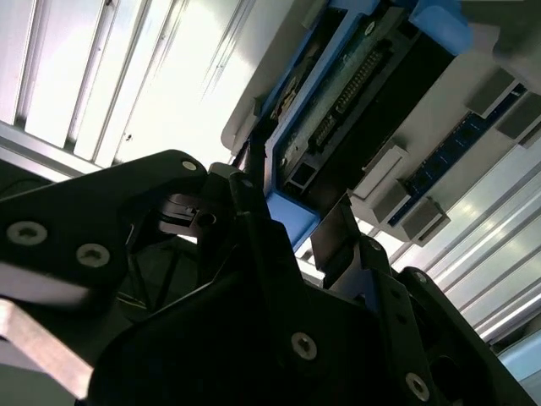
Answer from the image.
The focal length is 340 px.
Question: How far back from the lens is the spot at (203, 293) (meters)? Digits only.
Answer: 0.074

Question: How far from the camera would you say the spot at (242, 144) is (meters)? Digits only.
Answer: 0.259

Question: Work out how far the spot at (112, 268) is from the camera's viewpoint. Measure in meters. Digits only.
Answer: 0.063

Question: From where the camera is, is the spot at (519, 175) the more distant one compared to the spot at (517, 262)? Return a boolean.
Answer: false

